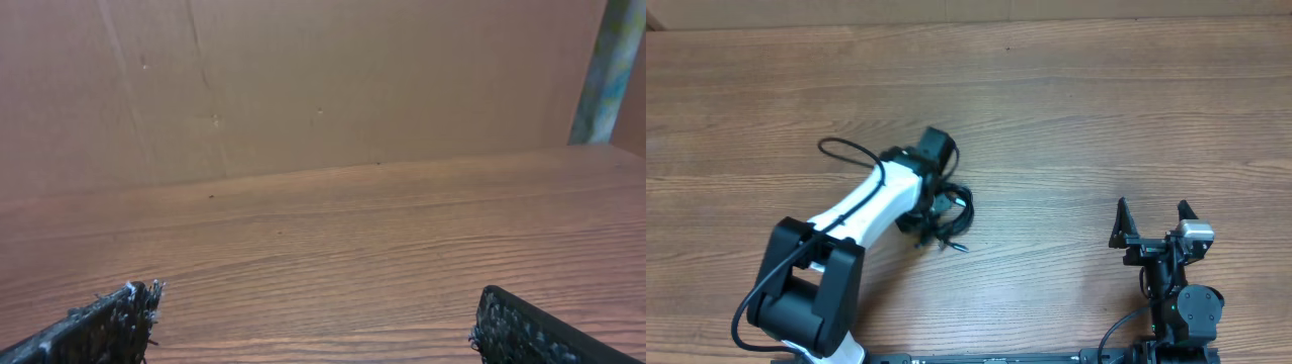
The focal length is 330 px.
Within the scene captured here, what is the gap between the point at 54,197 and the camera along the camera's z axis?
25.35 inches

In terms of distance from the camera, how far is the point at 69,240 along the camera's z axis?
0.490 metres

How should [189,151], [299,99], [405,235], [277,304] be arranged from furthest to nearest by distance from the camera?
[189,151] > [299,99] > [405,235] > [277,304]

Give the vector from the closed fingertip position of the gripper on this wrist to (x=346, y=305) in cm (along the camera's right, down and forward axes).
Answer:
(2.6, 8.9, 23.1)

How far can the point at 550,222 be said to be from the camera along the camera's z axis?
413mm

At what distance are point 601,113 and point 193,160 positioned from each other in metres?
0.768

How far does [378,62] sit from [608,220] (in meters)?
0.393

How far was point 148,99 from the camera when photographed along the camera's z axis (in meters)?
0.580

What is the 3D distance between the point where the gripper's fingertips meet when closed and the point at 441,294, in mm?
273

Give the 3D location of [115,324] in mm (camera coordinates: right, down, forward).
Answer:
(-48, 34, 76)

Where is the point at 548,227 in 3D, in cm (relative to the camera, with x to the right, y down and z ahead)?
(28.4, 5.8, 40.5)

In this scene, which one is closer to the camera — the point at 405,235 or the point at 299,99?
the point at 405,235

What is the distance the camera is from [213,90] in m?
0.576

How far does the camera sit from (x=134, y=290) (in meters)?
0.084

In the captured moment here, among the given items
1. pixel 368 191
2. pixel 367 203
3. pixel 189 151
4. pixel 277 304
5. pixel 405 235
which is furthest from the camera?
pixel 189 151

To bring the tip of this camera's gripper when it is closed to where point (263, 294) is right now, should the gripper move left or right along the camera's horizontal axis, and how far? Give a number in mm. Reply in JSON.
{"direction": "left", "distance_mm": 61}

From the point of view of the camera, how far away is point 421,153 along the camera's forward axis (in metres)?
0.629

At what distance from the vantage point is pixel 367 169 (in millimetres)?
610

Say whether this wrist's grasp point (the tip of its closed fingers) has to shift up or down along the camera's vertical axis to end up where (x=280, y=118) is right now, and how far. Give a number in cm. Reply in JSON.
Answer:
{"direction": "up", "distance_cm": 14.8}

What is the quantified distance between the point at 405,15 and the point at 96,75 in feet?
1.753

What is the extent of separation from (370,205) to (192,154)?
355 mm

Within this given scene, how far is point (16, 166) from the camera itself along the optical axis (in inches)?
24.75

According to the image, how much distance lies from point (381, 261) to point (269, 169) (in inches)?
13.01

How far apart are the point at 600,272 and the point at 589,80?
413 millimetres

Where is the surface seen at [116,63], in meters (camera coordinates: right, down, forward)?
(-0.348, -0.199, 0.554)

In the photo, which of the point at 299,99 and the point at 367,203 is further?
the point at 299,99

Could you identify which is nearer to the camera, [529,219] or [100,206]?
[529,219]
